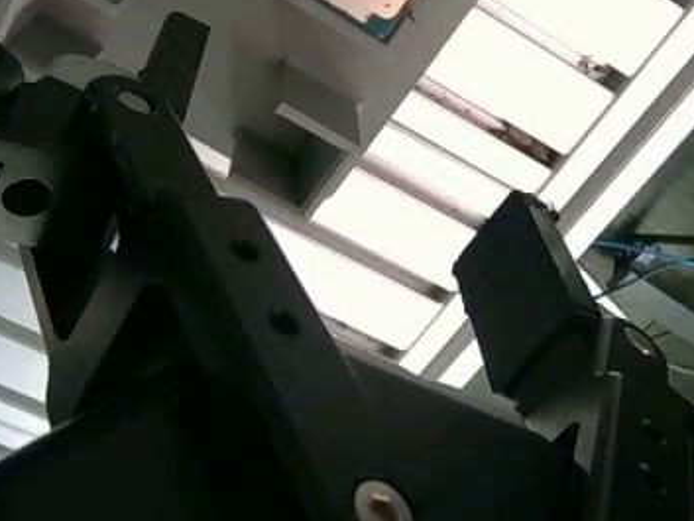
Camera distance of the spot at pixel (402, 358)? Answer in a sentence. It's roughly 0.379 m from the lens.
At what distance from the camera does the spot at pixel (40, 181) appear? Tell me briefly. Around 0.104 m.
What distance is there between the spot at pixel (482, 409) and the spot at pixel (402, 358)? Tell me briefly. About 0.277 m, straight-line.
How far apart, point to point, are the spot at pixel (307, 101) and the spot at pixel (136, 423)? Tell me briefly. 0.208 m
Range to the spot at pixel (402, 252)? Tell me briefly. 0.346 m or so.
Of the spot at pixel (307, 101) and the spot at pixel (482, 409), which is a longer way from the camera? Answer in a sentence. The spot at pixel (307, 101) is the farther one.
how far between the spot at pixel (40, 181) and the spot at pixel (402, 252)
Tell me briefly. roughly 0.251 m
